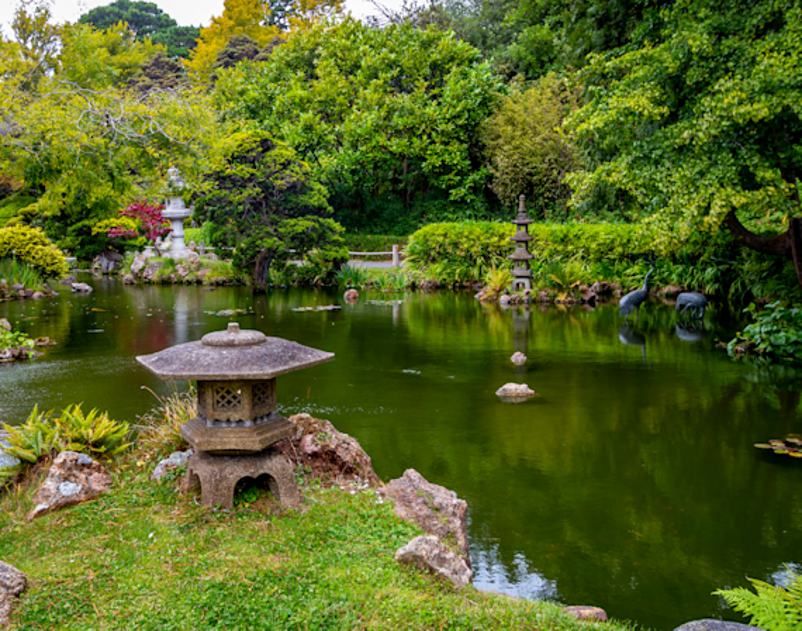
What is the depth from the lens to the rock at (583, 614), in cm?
334.7
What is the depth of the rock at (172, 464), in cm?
478.1
